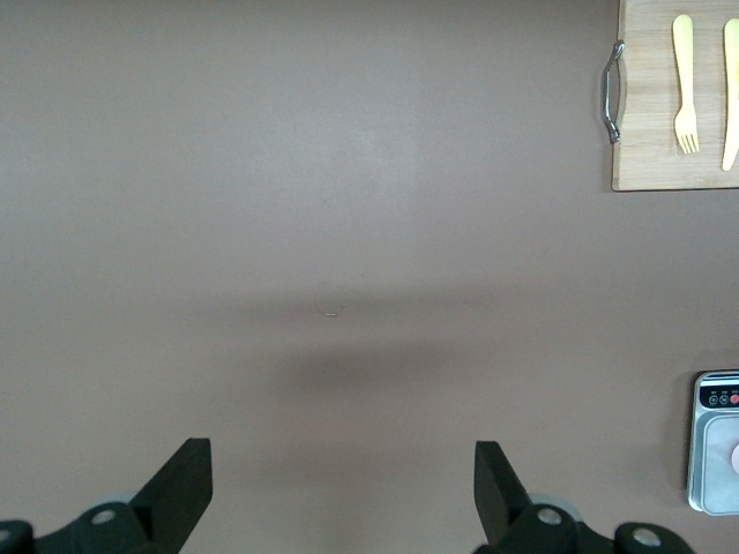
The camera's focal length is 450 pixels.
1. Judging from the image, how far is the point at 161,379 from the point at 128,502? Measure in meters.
Roughly 0.523 m
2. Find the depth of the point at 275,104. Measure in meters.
Roughly 0.538 m
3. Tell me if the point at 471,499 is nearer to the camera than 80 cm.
Yes
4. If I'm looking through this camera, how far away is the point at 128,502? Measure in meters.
Roughly 0.117 m
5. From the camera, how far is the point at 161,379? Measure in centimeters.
Roughly 58.8 cm
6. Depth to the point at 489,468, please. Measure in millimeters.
Roughly 130 mm
